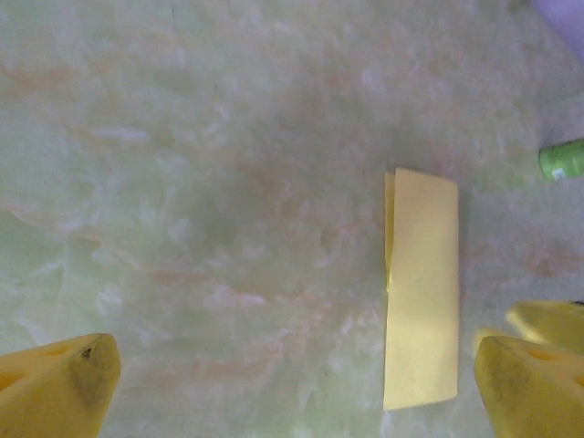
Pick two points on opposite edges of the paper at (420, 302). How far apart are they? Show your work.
Actual span ≈ 20.6 cm
Endpoints: (420, 404), (422, 175)
Span in the image = √((422 − 420)² + (404 − 175)²) = 229 px
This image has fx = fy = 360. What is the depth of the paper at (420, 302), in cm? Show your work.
Distance from the camera = focal length × actual span / span in the image = 360 × 20.6 / 229 = 32.4 cm
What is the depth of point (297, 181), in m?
0.262
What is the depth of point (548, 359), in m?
0.076
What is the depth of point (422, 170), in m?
0.348
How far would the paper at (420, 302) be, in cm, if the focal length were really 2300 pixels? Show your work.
Distance from the camera = focal length × actual span / span in the image = 2300 × 20.6 / 229 = 206.9 cm
